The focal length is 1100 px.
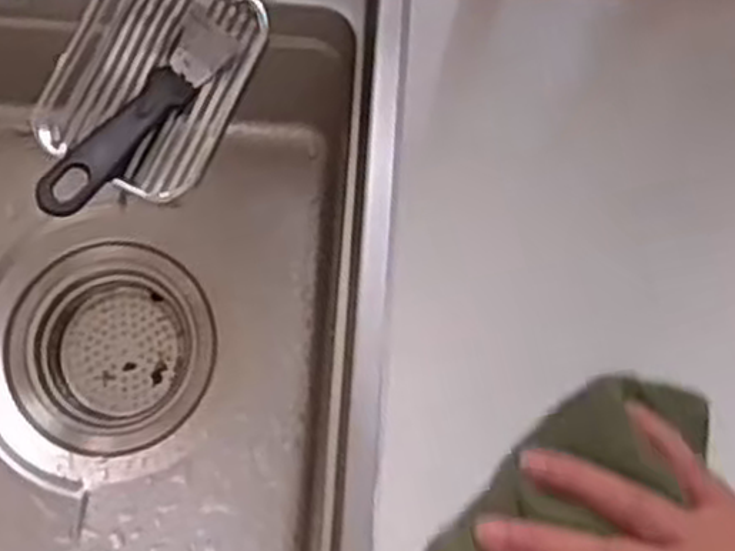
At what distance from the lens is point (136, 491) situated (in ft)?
2.452

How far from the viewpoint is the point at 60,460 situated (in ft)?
2.463

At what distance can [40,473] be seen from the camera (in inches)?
29.35

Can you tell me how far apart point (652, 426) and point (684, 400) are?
0.074 feet

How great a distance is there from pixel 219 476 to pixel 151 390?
3.64 inches

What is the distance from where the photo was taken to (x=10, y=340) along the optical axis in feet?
2.507

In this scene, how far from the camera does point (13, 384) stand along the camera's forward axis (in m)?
0.761

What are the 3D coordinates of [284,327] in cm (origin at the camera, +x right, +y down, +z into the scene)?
(-5.7, 3.5, 76.6)

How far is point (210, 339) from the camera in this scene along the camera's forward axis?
774 mm

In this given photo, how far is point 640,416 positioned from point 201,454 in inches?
12.78

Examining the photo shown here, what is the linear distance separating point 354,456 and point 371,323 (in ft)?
0.214

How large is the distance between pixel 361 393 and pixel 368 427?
0.017 meters

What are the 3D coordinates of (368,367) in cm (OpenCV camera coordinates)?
(0.0, 4.5, 56.2)

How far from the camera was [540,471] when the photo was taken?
533mm

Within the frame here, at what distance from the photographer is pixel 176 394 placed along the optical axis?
77.2 cm

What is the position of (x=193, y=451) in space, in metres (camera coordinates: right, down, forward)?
(-0.117, 0.117, 0.755)

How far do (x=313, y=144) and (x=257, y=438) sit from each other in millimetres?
203

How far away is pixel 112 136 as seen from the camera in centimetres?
53.6
